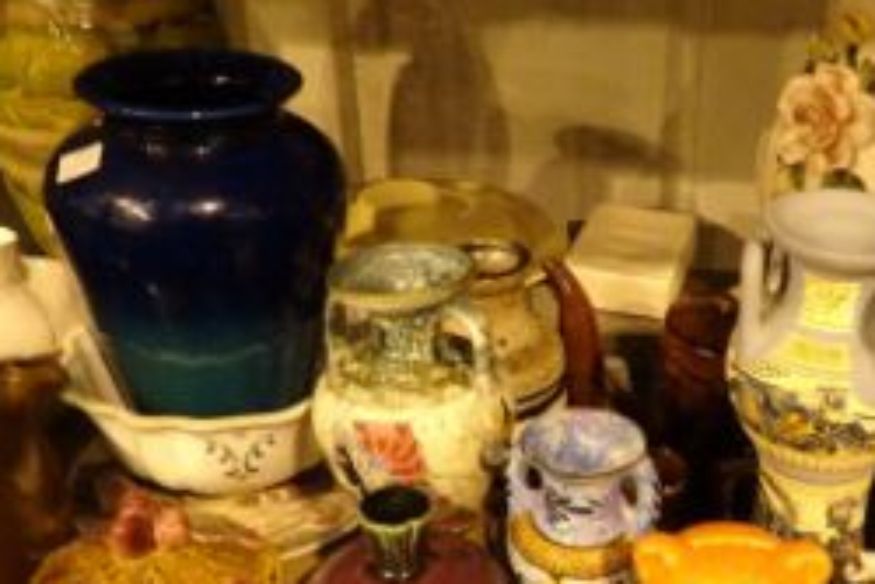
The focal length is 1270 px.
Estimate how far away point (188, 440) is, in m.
0.829
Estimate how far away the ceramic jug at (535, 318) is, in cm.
84.8
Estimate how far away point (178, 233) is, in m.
0.763
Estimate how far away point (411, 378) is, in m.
0.749
